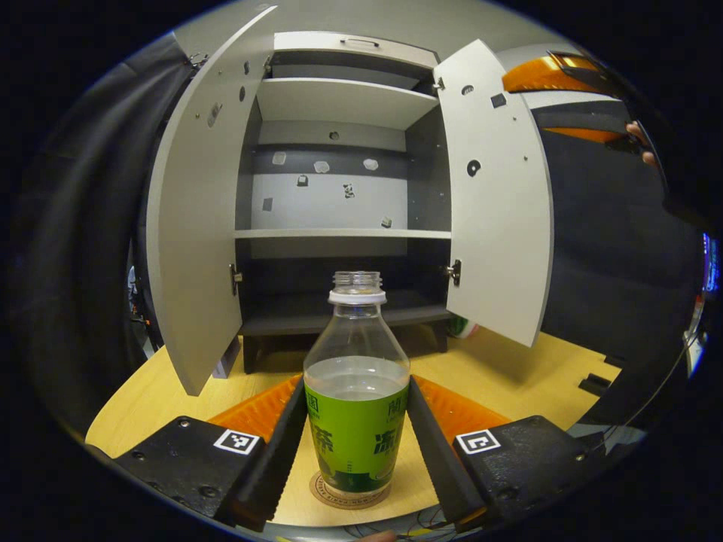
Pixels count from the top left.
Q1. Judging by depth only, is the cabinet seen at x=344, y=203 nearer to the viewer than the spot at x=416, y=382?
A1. no

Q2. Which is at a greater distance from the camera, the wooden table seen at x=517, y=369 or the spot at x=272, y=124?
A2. spot at x=272, y=124

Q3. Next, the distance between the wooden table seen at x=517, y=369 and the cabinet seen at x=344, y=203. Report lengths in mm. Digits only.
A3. 679

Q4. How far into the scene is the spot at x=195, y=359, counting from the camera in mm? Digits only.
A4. 204

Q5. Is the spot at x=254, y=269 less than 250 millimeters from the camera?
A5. no

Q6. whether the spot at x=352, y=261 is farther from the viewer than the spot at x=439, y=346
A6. yes

